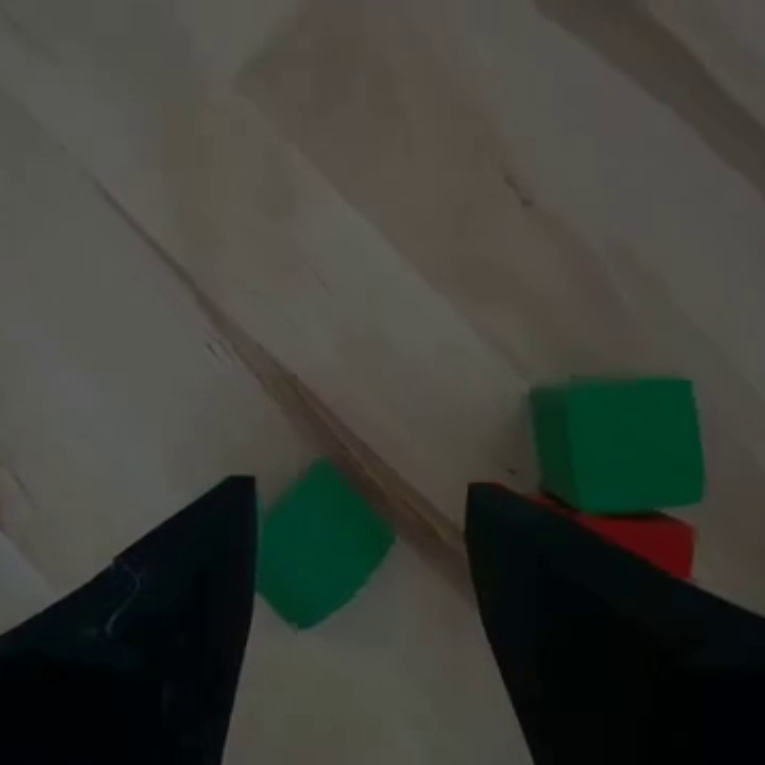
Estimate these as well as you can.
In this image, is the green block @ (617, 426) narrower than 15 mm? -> No
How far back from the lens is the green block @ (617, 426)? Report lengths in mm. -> 162 mm
